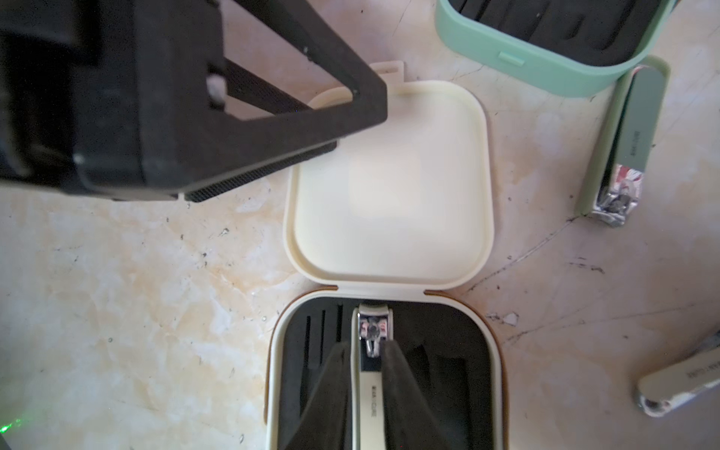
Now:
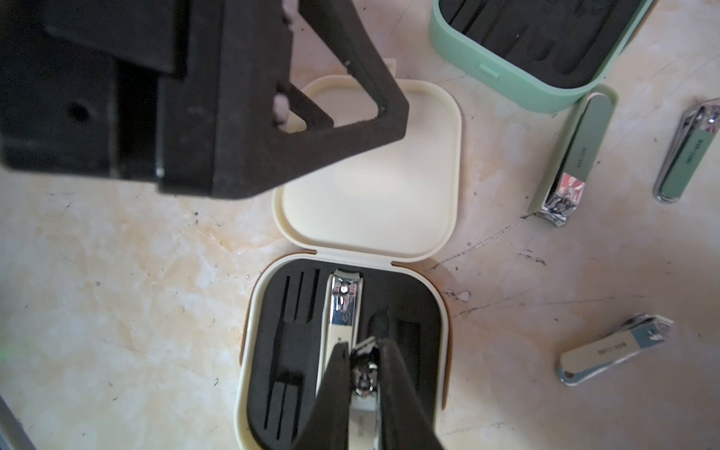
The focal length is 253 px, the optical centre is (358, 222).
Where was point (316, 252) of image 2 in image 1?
[337, 288]
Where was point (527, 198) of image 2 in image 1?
[571, 198]
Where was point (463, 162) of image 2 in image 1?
[491, 164]
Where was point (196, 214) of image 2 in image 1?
[204, 255]
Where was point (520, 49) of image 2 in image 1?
[544, 29]
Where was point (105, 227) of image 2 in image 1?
[114, 278]
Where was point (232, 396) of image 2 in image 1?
out of view
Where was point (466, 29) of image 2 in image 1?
[479, 15]
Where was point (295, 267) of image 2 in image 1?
[315, 305]
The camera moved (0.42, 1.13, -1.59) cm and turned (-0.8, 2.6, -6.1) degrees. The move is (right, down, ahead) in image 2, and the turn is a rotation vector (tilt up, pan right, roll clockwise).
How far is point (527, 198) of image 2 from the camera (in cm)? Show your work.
In image 1: (571, 198)
Lens distortion: small
With the camera's turn undone = (571, 198) rotated by (0.8, -2.6, 6.1) degrees = (554, 217)
Shift in x = 554 - 527 = 27 px
Pixels from centre = 554 - 358 = 196 px
Depth = (focal length * move right - pixels from centre * move ahead) / shift = (253 * 0.42 - 196 * (-1.59)) / 27 = (106.26 - (-311.64)) / 27 = 417.9 / 27 = 15.5 cm
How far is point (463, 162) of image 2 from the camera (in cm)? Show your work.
In image 1: (491, 164)
Lens distortion: small
With the camera's turn undone = (491, 164) rotated by (0.8, -2.6, 6.1) degrees = (482, 175)
Shift in x = 482 - 463 = 19 px
Pixels from centre = 482 - 358 = 124 px
Depth = (focal length * move right - pixels from centre * move ahead) / shift = (253 * 0.42 - 124 * (-1.59)) / 19 = (106.26 - (-197.16)) / 19 = 303.42 / 19 = 16.0 cm
